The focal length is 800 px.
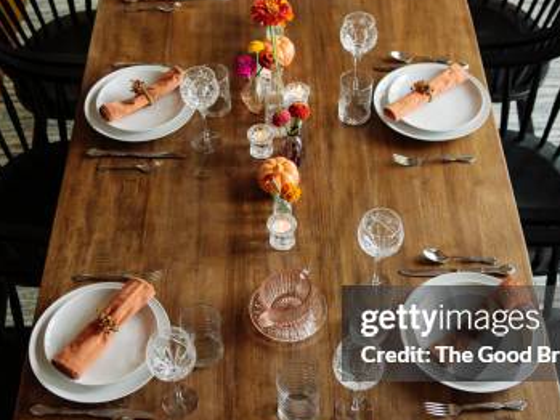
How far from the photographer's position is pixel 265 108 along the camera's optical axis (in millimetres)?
1782

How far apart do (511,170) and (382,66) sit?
48 centimetres

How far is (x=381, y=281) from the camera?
1476mm

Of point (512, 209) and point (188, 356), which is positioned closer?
point (188, 356)

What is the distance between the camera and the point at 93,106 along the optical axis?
1788 millimetres

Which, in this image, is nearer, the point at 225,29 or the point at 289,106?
the point at 289,106

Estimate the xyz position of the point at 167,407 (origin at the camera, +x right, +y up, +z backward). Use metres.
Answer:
(-0.19, -0.33, -1.31)

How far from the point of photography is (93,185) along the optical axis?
1.65m

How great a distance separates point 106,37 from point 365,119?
687 millimetres

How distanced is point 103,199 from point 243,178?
0.29m

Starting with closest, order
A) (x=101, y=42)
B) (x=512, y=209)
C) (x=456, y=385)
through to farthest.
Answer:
1. (x=456, y=385)
2. (x=512, y=209)
3. (x=101, y=42)

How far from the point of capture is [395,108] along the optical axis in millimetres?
1735

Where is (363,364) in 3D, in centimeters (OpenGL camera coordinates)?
(14, -26, -133)

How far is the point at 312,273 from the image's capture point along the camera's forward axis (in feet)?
4.88

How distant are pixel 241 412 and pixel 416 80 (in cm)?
89

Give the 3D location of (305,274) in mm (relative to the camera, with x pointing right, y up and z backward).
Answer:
(47, -120, -1479)

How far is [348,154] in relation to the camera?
170 centimetres

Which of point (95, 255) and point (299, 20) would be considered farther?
point (299, 20)

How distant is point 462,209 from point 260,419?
59cm

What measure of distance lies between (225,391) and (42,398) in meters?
0.31

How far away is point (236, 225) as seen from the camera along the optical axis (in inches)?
62.0

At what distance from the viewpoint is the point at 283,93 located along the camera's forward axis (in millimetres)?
1774

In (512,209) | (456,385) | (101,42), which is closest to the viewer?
(456,385)
